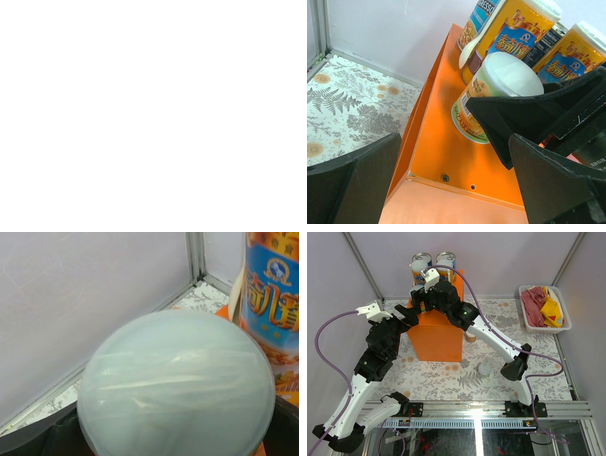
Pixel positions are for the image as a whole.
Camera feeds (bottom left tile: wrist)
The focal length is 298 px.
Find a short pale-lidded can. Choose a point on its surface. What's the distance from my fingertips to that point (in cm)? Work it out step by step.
Where the fingertips would meet: at (180, 395), depth ≈ 14.9 cm
Short pale-lidded can: at (175, 393), depth ≈ 10.3 cm
Ahead = object depth - fingertip depth = 10.3 - 14.9 = -4.6 cm
Right of the fingertips ≈ -0.1 cm
Down from the fingertips ≈ -0.7 cm
Total distance = √(ahead² + right² + down²) = √((-4.6)² + (-0.1)² + (-0.7)²) = 4.7 cm
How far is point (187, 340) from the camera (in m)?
0.115
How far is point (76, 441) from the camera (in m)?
0.111
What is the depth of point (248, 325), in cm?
15.0
